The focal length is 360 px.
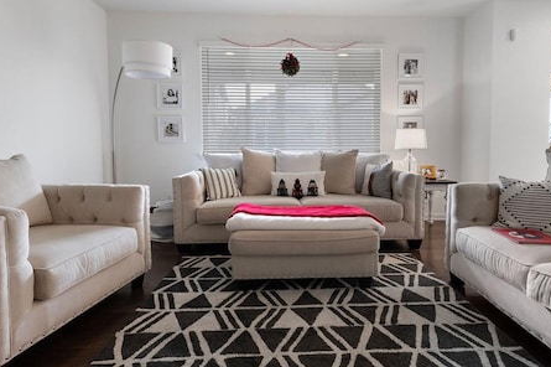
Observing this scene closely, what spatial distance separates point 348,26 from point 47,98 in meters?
3.21

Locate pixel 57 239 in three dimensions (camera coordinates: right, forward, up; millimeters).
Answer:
(-1128, 1956, -287)

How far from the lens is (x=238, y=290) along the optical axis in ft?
7.92

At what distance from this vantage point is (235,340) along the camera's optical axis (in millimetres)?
1819

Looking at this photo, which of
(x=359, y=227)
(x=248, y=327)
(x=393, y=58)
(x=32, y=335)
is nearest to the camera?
(x=32, y=335)

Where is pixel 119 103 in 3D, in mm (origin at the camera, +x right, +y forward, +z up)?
(-1813, 4275, 944)

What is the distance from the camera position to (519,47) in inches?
145

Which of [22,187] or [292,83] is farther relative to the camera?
[292,83]

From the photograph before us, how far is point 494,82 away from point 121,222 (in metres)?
3.81

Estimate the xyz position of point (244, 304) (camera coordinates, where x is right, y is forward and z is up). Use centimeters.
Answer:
(-18, 221, -71)

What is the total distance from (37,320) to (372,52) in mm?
4044

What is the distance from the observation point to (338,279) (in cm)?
256

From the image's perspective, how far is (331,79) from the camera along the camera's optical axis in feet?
14.1

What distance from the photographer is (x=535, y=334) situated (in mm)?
1595

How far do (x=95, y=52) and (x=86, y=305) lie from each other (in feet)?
9.95

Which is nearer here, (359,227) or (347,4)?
(359,227)

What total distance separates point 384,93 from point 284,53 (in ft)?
4.27

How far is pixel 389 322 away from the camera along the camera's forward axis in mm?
1942

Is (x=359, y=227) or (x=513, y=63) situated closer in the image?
(x=359, y=227)

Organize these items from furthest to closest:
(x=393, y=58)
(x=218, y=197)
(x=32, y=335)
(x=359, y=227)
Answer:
(x=393, y=58)
(x=218, y=197)
(x=359, y=227)
(x=32, y=335)

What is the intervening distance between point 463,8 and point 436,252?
2744 millimetres

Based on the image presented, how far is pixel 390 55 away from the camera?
4.23 m

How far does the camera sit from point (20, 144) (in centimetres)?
285
